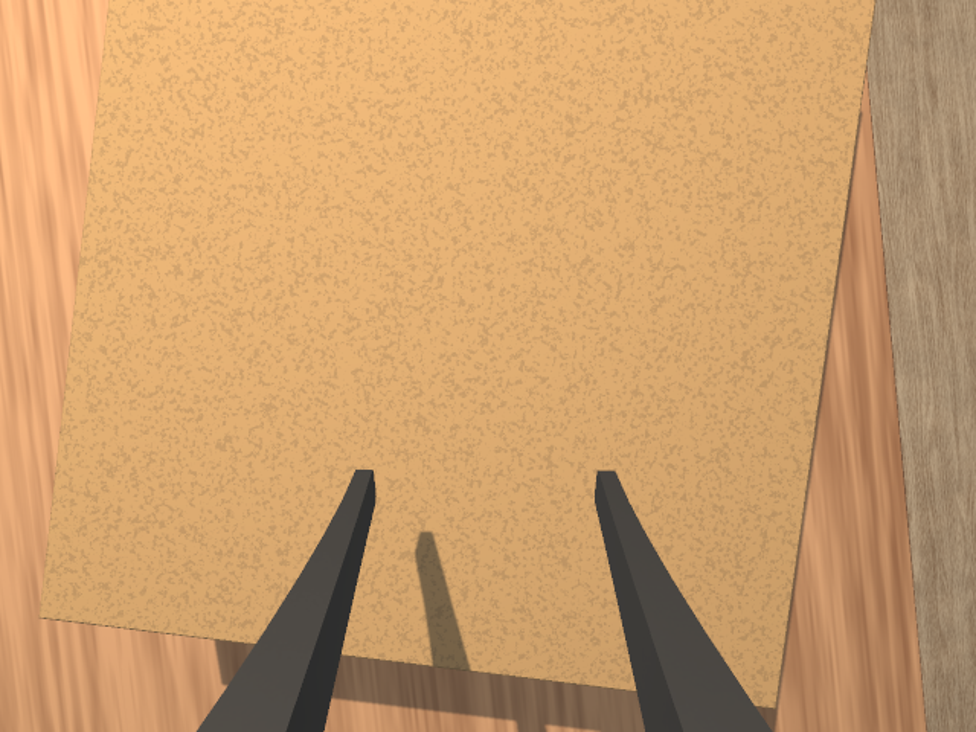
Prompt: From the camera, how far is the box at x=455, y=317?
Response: 16.8 cm

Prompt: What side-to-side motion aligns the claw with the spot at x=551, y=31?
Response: 1.9 cm to the right

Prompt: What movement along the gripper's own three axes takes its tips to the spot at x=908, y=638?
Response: 19.4 cm to the right, 14.5 cm down and 6.9 cm forward

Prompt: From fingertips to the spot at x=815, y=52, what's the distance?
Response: 15.5 cm

